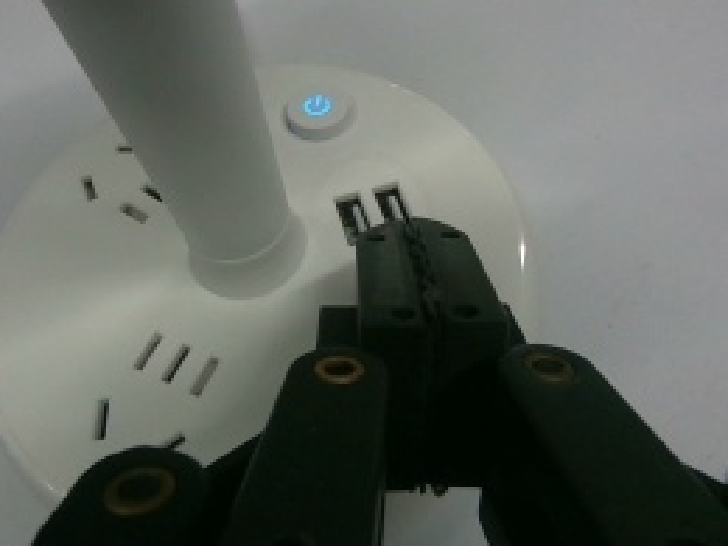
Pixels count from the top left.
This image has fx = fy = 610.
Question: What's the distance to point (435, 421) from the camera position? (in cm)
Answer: 8.1 centimetres from the camera.

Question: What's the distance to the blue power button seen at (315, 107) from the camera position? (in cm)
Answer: 14.2 centimetres from the camera.

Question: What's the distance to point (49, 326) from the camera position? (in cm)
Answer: 11.9 centimetres from the camera.

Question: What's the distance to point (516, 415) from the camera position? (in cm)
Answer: 6.8 centimetres from the camera.

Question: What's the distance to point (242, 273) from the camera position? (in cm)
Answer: 11.6 centimetres from the camera.

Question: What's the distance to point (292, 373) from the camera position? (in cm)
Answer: 7.1 centimetres from the camera.

